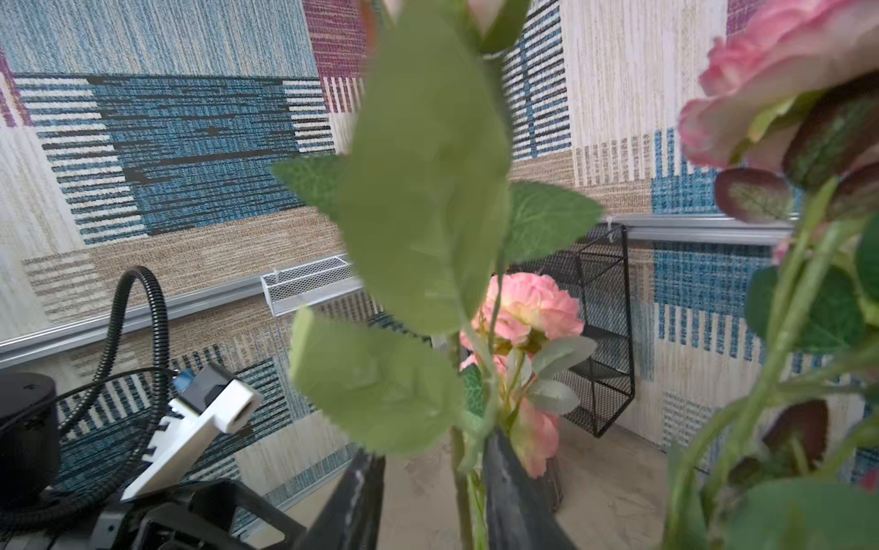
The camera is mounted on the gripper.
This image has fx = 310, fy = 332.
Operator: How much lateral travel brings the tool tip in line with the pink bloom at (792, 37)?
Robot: From here, 9.6 centimetres right.
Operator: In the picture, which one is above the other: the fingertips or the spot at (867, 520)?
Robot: The fingertips appear above the spot at (867, 520) in the picture.
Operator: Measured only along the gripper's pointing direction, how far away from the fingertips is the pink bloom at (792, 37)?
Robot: The pink bloom at (792, 37) is 3.6 centimetres ahead.
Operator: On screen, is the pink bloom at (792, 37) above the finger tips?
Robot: Yes.
